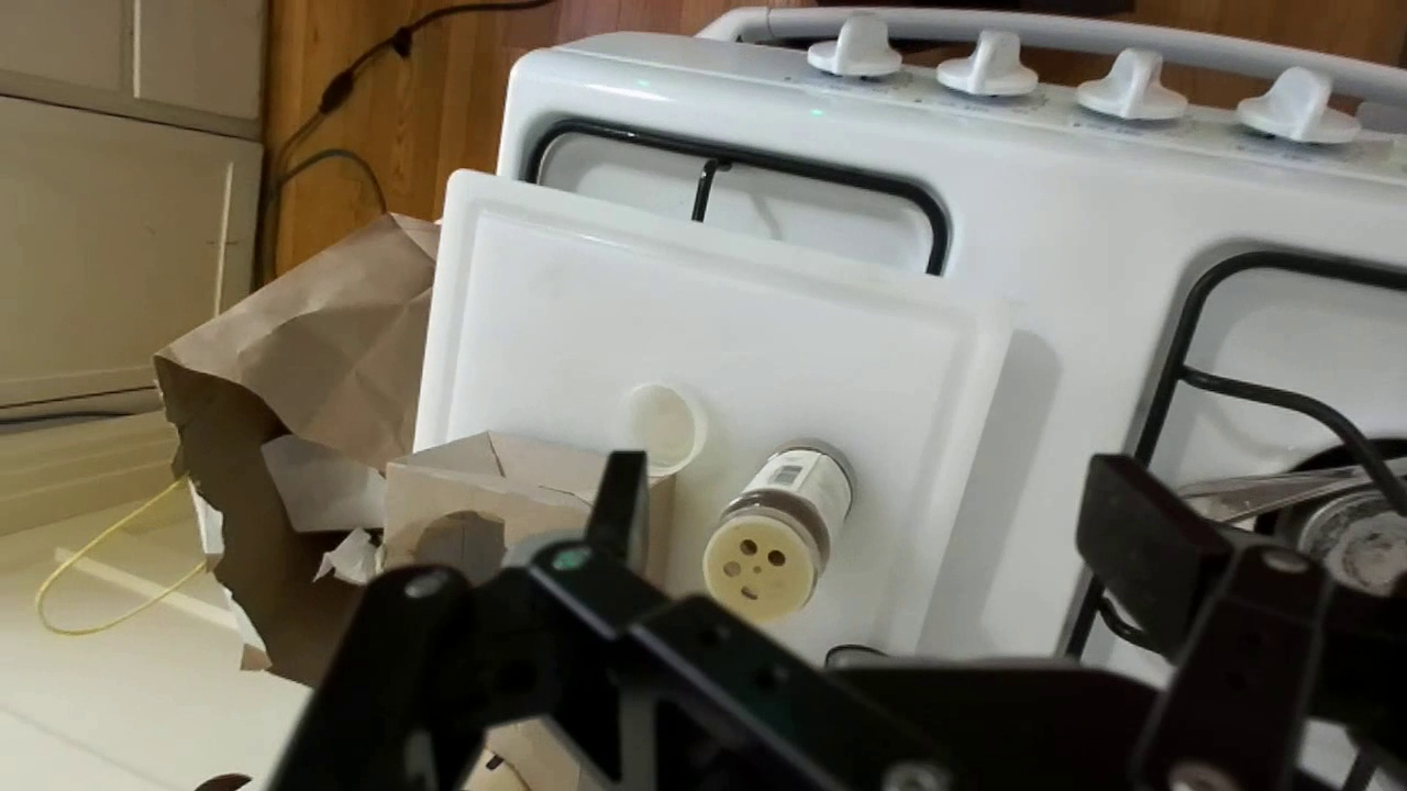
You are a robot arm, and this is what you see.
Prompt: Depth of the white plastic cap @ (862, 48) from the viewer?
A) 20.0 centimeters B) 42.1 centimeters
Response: B

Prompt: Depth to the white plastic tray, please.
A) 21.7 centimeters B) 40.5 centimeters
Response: B

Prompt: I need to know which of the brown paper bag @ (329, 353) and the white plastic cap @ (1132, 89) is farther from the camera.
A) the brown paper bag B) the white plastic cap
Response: A

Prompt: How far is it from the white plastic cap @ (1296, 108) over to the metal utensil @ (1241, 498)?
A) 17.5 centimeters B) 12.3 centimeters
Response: A

